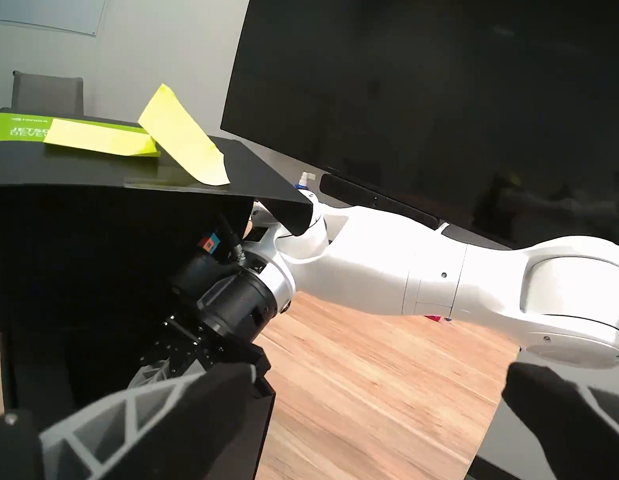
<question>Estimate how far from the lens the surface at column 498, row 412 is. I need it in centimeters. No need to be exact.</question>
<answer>about 126 cm</answer>
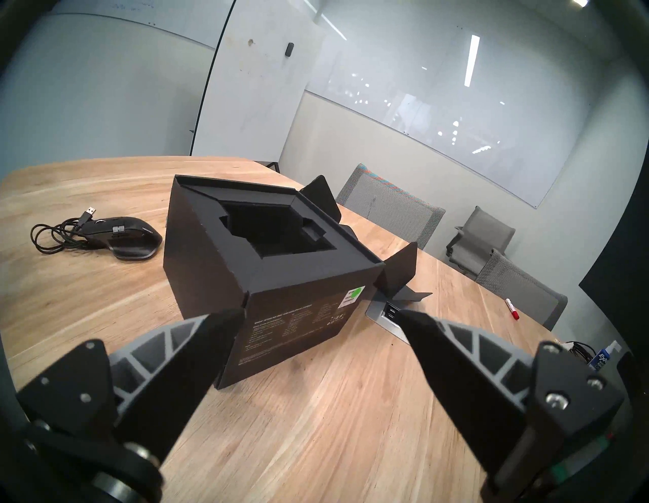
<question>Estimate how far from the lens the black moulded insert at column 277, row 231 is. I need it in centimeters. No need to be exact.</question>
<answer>about 42 cm</answer>
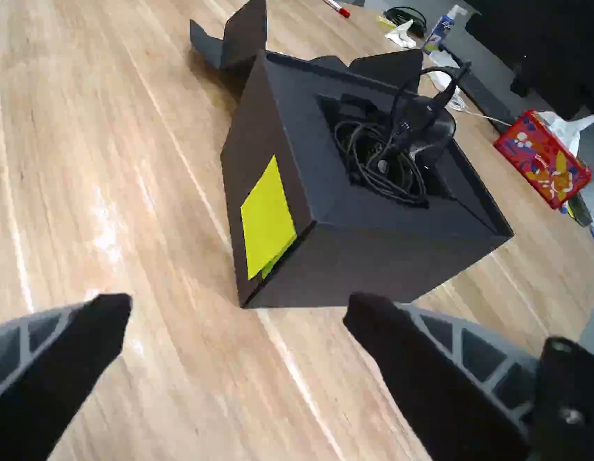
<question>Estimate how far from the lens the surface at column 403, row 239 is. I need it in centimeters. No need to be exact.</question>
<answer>about 27 cm</answer>
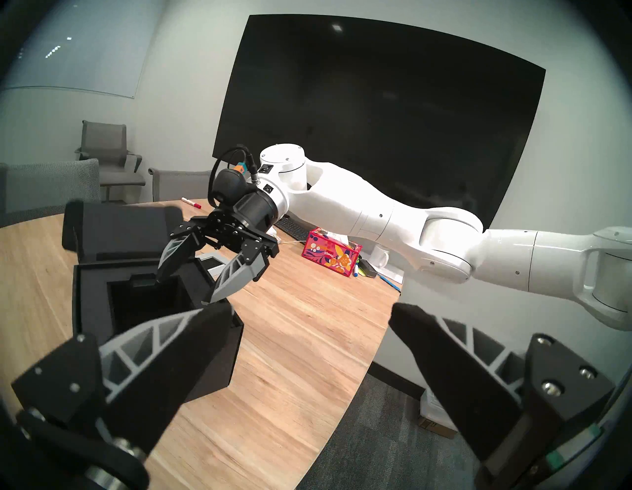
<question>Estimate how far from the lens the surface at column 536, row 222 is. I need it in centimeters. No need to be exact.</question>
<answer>about 96 cm</answer>
